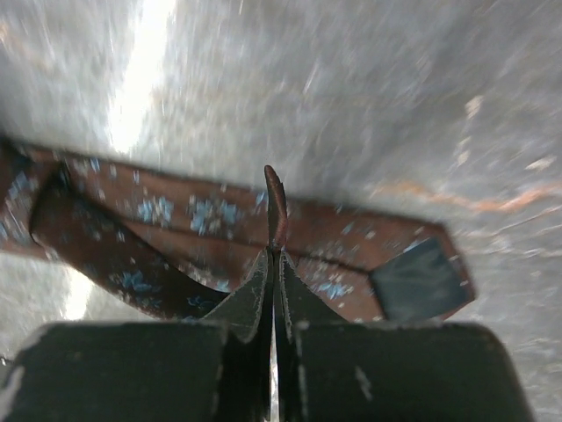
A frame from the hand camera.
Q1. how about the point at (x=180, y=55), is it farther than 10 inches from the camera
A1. Nope

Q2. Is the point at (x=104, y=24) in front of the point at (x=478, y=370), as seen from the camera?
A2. Nope

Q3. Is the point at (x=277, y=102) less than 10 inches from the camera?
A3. Yep

